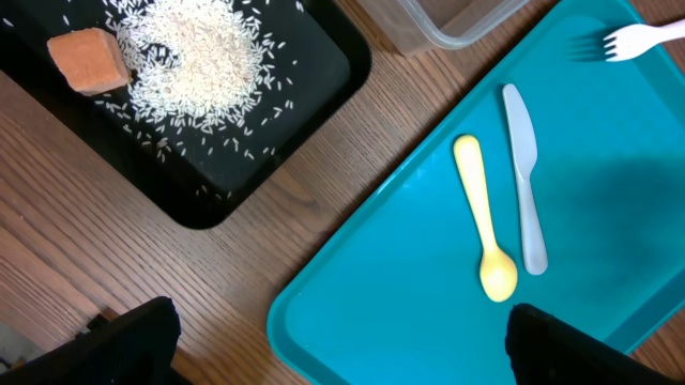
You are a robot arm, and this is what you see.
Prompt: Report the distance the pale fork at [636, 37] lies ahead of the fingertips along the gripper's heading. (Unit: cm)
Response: 22.7

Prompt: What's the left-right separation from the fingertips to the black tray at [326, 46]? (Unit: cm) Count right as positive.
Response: -1.3

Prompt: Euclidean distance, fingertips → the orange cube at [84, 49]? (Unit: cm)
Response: 25.8

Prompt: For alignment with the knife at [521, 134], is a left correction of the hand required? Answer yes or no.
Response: no

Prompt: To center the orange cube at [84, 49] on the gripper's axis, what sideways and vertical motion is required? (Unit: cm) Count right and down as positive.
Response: -17.5, -5.7

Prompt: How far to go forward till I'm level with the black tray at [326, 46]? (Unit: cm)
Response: 22.3

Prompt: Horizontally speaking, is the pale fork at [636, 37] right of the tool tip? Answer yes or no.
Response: yes

